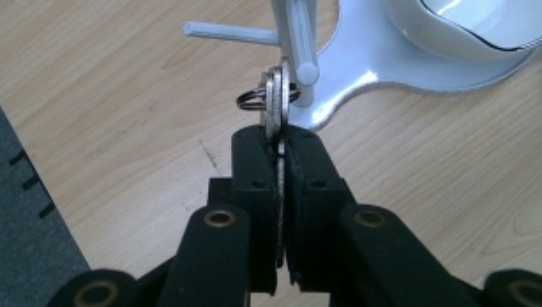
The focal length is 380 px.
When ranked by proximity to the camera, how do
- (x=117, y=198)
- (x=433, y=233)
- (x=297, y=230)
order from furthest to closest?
(x=117, y=198) > (x=433, y=233) > (x=297, y=230)

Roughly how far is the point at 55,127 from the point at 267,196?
1.148 ft

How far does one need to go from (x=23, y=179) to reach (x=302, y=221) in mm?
1176

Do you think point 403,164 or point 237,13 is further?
point 237,13

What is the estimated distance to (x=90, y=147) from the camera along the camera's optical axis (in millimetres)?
351

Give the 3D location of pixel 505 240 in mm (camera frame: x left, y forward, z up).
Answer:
(-178, 313, -66)

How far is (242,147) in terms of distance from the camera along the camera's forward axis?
9.7 cm

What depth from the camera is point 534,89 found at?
12.76 inches

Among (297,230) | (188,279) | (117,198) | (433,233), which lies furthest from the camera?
(117,198)

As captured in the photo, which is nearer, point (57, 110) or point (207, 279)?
point (207, 279)

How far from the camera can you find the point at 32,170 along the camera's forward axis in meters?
1.021

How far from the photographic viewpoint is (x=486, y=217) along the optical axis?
316mm

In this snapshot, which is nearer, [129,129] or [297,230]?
[297,230]

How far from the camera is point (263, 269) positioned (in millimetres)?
84

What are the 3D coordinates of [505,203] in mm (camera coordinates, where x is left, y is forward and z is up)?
(-180, 316, -38)

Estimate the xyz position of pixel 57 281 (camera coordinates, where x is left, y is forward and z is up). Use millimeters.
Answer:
(571, 984, -343)

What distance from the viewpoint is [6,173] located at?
102.9 cm

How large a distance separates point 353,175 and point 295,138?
23.6 cm

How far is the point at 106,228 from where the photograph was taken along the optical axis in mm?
341

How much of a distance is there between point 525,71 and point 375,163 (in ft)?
0.460

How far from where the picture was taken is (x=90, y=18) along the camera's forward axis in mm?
367

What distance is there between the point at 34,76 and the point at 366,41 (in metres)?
0.324

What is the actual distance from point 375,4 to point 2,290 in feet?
3.853
